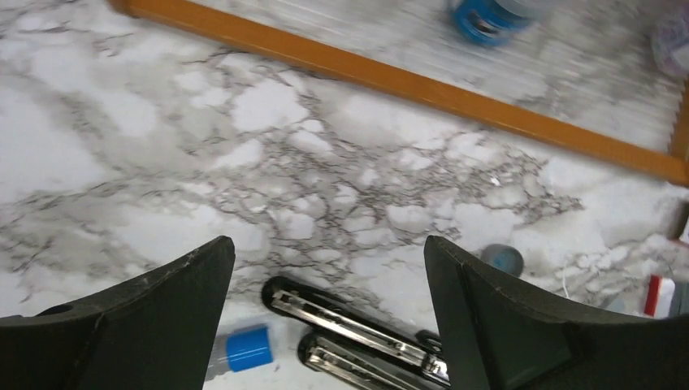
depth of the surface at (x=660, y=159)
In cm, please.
Around 30.1 centimeters
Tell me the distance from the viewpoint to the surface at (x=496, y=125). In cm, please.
Around 28.3 centimeters
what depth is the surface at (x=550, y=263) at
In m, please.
Around 0.316 meters
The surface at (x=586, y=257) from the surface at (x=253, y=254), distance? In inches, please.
Around 11.7 inches
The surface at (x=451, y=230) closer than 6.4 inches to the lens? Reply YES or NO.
NO
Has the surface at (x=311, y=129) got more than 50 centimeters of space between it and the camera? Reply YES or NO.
NO
